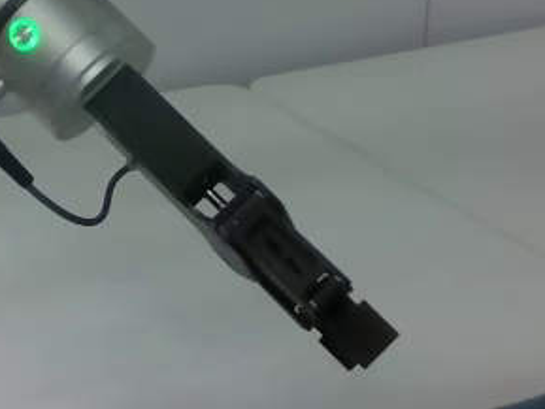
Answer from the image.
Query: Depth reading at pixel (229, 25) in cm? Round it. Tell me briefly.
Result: The estimated depth of pixel (229, 25) from the camera is 103 cm.
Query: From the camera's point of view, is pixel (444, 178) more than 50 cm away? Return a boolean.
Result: True
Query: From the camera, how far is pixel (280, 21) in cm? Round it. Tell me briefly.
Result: Pixel (280, 21) lies at roughly 105 cm from the camera.
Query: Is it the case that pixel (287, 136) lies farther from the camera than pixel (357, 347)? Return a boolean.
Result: True
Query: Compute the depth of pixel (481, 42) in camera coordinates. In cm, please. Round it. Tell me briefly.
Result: In this image, the depth of pixel (481, 42) is roughly 114 cm.
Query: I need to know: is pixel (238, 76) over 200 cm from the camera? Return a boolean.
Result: False
